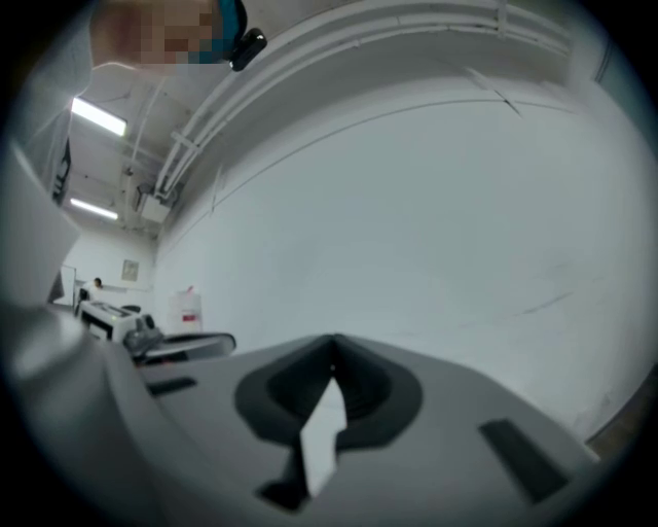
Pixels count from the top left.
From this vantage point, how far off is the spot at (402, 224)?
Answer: 55.0 cm
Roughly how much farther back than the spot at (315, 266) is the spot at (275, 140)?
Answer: 40.8 cm
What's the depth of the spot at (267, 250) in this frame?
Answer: 82.1 cm
